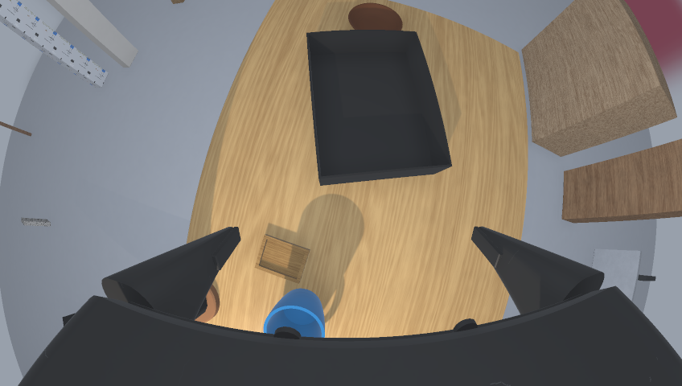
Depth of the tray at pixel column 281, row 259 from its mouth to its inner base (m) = 0.009
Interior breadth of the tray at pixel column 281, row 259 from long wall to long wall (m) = 0.047
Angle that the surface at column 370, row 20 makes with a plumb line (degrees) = 88
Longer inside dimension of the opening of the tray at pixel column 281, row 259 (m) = 0.067
